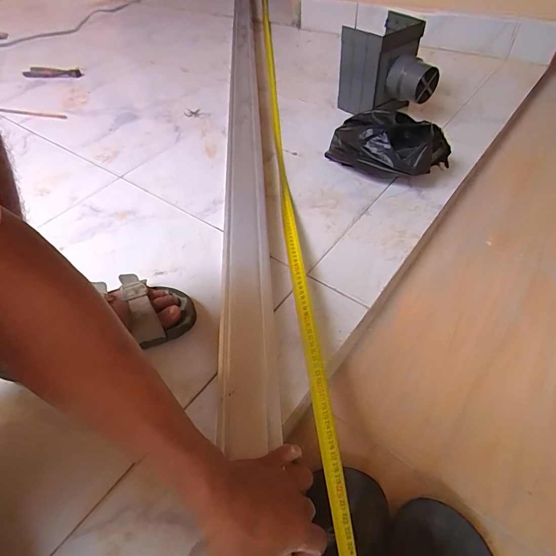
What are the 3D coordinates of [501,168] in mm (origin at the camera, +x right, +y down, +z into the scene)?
(454, -223, 722)

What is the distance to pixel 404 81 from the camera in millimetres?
742

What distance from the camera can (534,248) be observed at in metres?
0.608

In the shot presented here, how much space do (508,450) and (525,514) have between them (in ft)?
0.204

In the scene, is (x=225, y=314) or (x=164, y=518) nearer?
(x=164, y=518)

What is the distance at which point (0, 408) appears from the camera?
459mm

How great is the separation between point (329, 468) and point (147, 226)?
0.527 m

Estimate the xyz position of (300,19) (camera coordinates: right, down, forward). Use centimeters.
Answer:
(7.8, -89.9, 123.3)

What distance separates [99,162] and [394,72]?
0.676 m

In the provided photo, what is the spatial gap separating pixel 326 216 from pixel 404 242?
0.472 ft

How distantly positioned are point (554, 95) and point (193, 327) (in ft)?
3.262

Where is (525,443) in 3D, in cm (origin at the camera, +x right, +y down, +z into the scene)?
(28.7, 19.2, 41.1)

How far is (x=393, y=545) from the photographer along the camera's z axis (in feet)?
1.159

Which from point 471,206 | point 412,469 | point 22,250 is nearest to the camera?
point 22,250

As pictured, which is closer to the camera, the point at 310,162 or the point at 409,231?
the point at 409,231

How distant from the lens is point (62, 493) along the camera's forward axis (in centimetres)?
39.5

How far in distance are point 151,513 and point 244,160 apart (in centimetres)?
58.6

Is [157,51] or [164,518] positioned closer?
[164,518]

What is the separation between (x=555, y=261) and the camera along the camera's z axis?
0.594m

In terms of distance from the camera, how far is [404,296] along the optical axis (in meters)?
0.554

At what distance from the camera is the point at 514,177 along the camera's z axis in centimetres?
70.5

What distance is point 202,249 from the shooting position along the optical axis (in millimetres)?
608

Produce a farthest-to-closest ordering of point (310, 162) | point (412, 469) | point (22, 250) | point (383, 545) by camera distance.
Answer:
1. point (310, 162)
2. point (412, 469)
3. point (383, 545)
4. point (22, 250)
